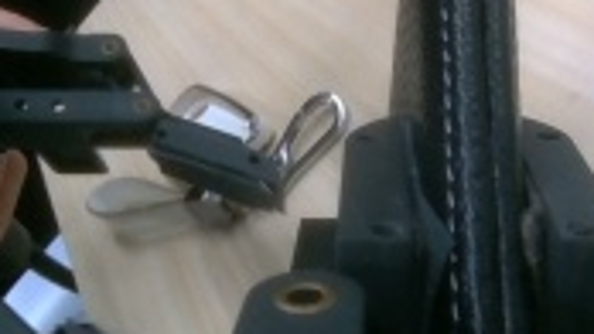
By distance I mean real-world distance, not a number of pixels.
The estimated distance from pixel <206, 206> to pixel <510, 274> is 23.1 cm.
The estimated distance from pixel <360, 42> to pixel <349, 322> is 24.2 cm.
The estimated distance from pixel <134, 253> to pixel <110, 213> is 3.9 cm.
